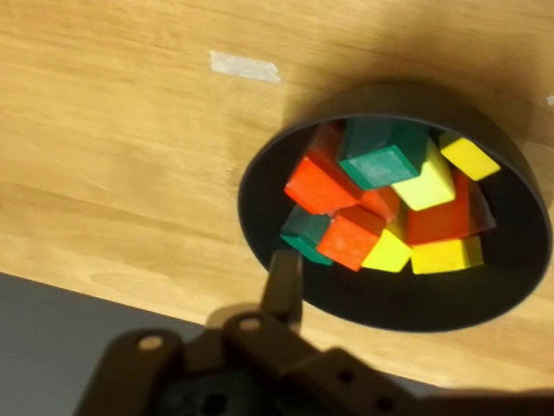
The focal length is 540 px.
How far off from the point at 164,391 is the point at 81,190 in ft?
1.244

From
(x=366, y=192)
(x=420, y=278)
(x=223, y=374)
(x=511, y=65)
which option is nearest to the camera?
(x=223, y=374)

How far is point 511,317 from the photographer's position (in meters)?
0.401

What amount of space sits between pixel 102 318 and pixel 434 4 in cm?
46.5

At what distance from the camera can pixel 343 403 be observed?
0.082 meters

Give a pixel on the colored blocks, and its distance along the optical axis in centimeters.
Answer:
[351, 238], 30.6 centimeters

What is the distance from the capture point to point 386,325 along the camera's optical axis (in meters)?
0.346

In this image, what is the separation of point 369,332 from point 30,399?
13.51 inches

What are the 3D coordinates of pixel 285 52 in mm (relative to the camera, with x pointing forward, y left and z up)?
(306, -5, 86)

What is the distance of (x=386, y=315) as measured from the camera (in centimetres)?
34.9

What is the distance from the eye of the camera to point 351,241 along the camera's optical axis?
1.007 feet

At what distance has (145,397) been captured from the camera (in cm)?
9.4

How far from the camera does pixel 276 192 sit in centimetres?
32.9

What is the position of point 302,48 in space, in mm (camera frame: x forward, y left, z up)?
(301, -14, 87)

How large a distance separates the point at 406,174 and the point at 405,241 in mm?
58

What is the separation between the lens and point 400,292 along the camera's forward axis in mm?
355

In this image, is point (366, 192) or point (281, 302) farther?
point (366, 192)

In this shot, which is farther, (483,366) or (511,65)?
(483,366)
